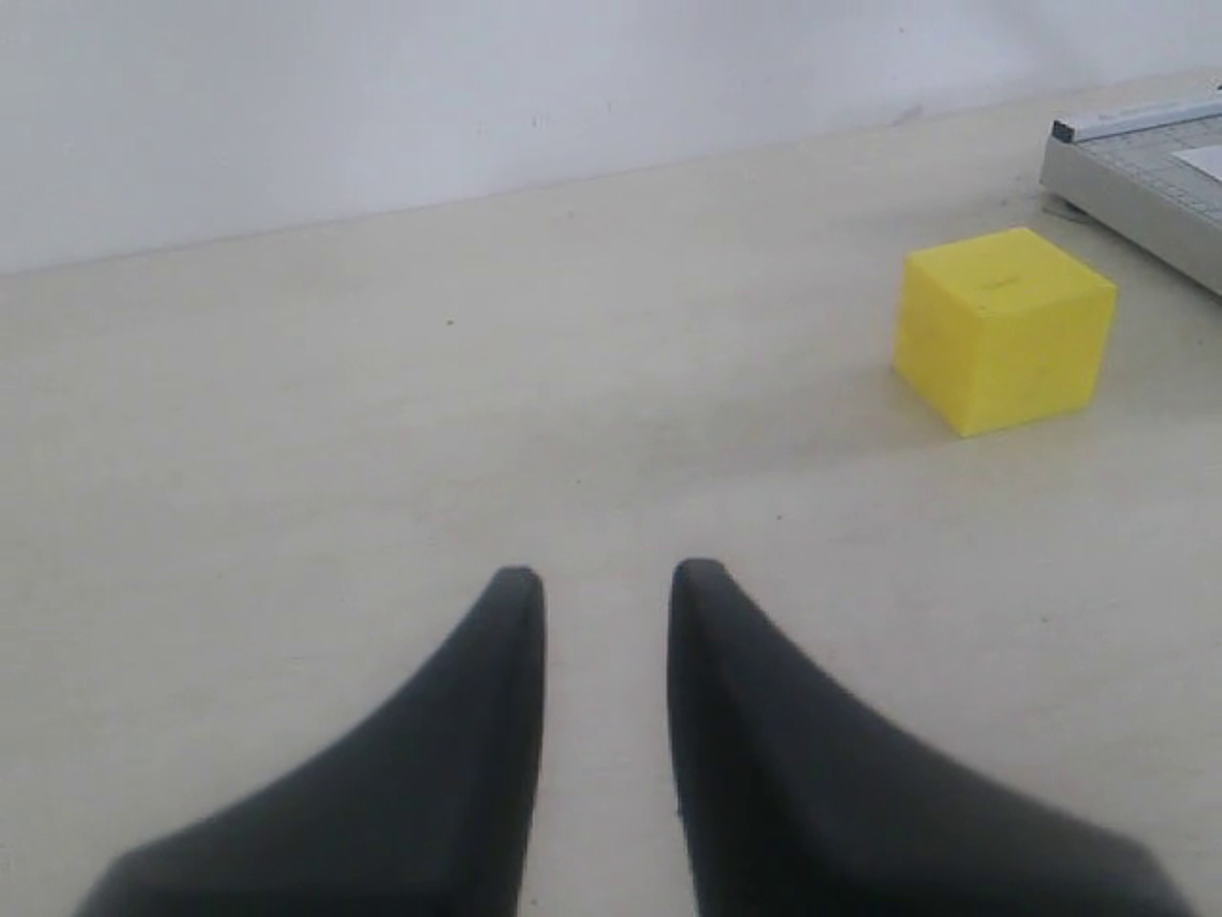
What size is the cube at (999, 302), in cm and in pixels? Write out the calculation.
True size ≈ 8.6 cm
Edges: (984, 235), (1027, 423)
Size in the image = sqrt((1027 - 984)^2 + (423 - 235)^2) = 193 px
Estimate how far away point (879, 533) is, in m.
0.361
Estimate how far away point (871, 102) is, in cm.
67.7
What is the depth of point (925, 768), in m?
0.070
